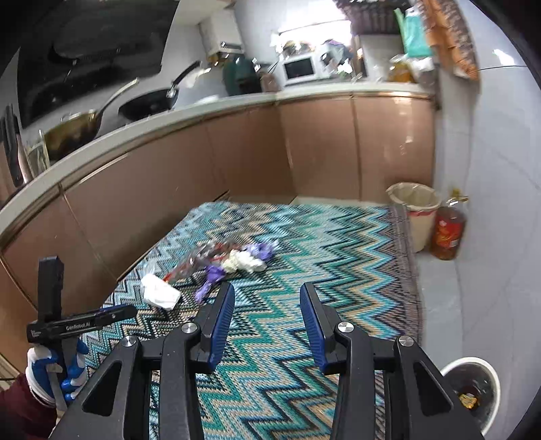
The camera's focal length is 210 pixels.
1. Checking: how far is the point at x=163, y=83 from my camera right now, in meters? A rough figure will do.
Roughly 0.95 meters from the viewpoint.
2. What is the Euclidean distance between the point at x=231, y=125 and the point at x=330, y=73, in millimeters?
Approximately 1037 millimeters.
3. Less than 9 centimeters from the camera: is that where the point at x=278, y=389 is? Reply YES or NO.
NO.
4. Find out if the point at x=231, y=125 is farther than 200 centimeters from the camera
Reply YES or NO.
NO.
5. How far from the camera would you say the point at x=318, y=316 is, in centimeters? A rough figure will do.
Maybe 9 centimeters.
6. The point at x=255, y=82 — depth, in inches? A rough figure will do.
The camera is 45 inches from the point at x=255, y=82.
